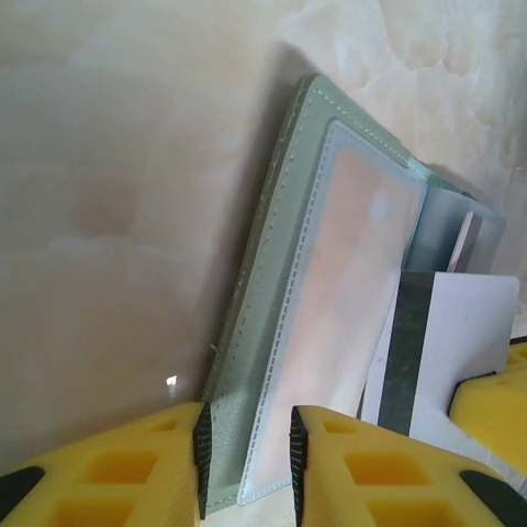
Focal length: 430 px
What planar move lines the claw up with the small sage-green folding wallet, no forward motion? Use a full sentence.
The in-plane displacement between the gripper axis and the small sage-green folding wallet amounts to 0.015 metres to the right and 0.059 metres up.

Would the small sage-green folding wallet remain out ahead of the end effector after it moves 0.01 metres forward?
Yep

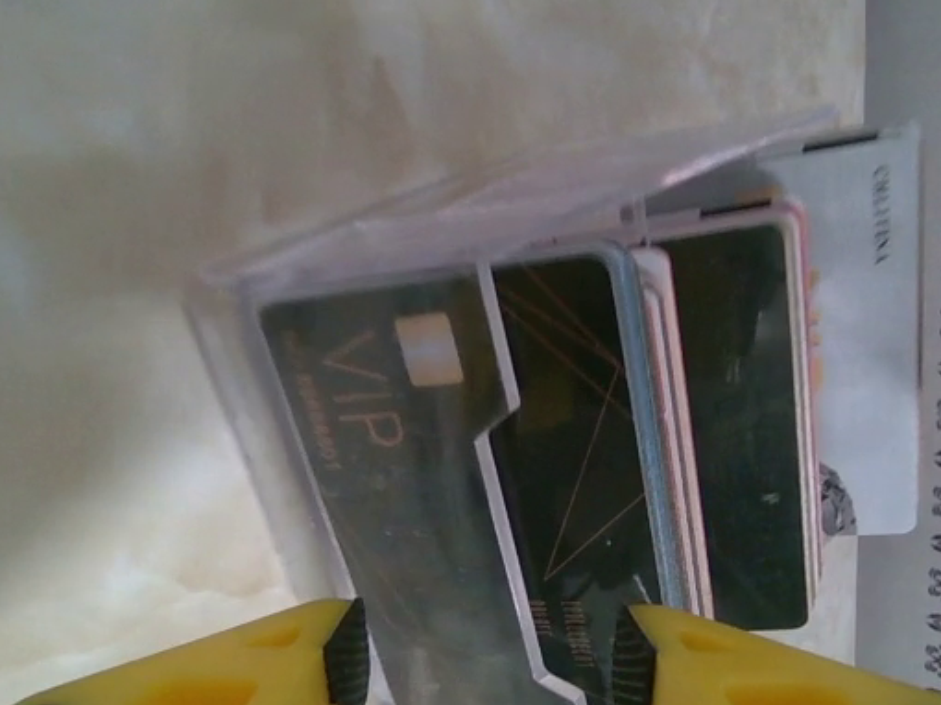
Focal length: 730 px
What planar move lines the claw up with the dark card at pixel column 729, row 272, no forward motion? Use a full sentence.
The in-plane displacement between the gripper axis and the dark card at pixel column 729, row 272 amounts to 0.040 metres to the right and 0.034 metres up.

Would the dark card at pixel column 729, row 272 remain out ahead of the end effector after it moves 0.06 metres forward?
Nope

